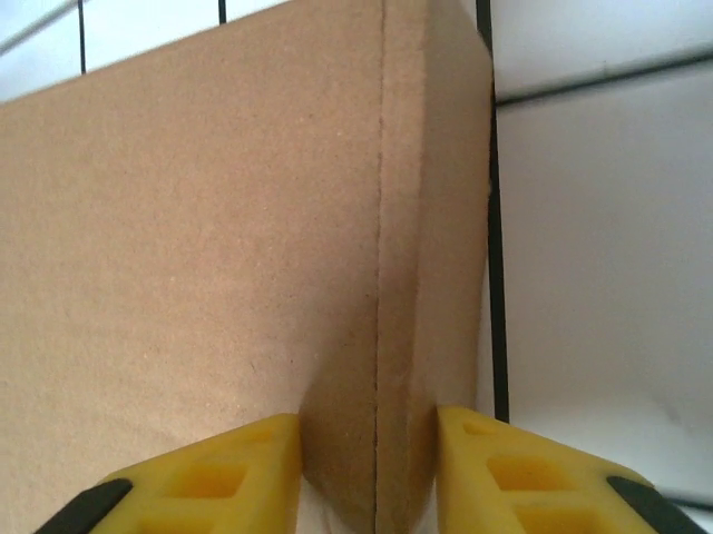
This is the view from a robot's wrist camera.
Query: Give the along-axis distance from the fingertip plane to the cardboard at (243, 208).
Options: 10.8 centimetres | 2.8 centimetres | 5.5 centimetres | 1.4 centimetres
Result: 2.8 centimetres
Query: In which lateral direction, left or right, does the cardboard at (243, 208) sit relative to the gripper?
Options: left | right
Result: left
Query: Before grasping, in my camera's picture, do I need to go up or down to point straight at the cardboard at (243, 208)?
Options: down | up
Result: up
